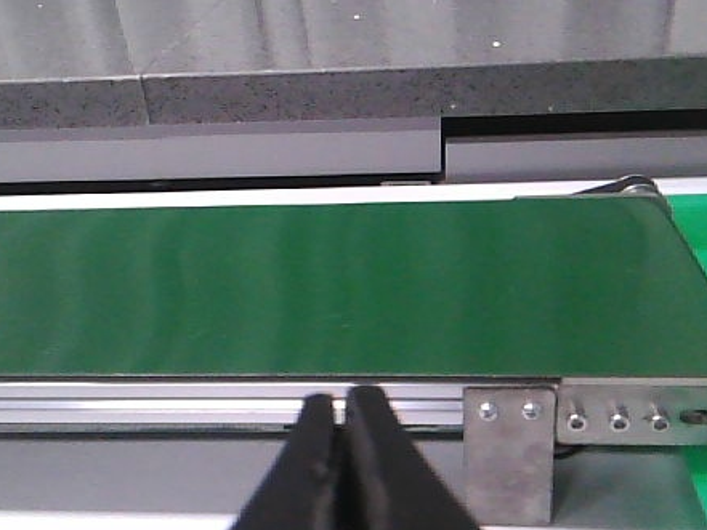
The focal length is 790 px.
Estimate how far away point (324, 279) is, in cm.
36.1
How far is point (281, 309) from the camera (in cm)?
34.1
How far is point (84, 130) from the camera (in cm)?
61.3
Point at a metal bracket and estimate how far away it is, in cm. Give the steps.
Pixel: (507, 420)
Opposite edges: (464, 454), (552, 454)
Apparent size = 552 - 464 = 88 px
Real size ≈ 3.3 cm
Distance = focal length · real size / apparent size = 790 · 3.3 / 88 = 29.6 cm
